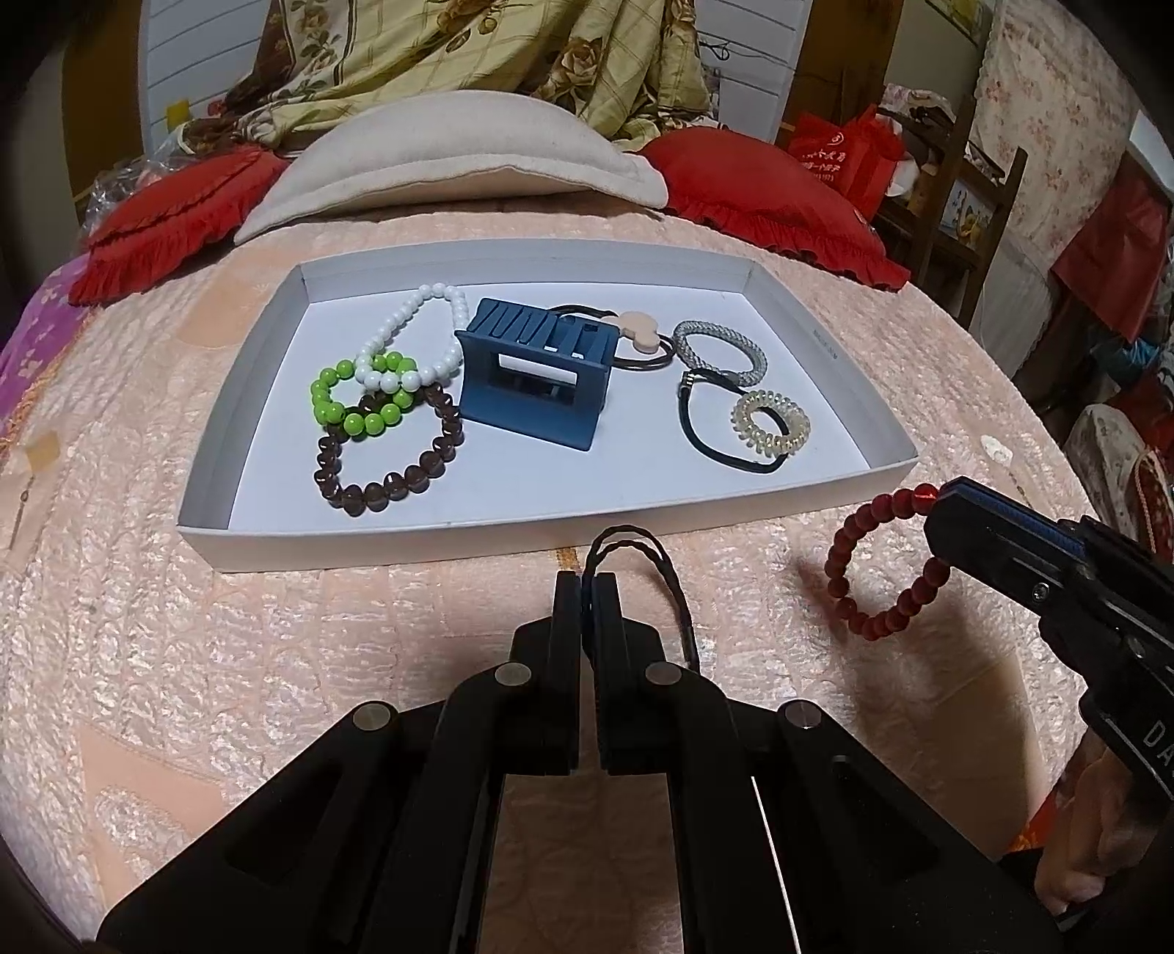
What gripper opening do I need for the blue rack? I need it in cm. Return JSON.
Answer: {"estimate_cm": 6.1}
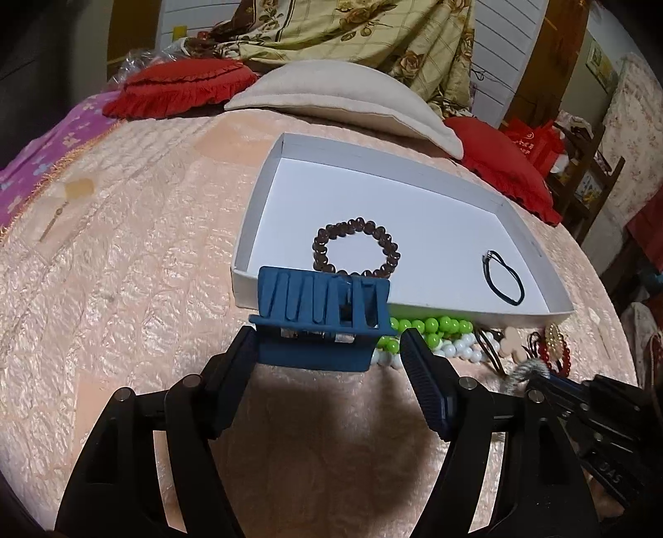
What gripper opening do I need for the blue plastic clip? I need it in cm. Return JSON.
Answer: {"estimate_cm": 5.6}
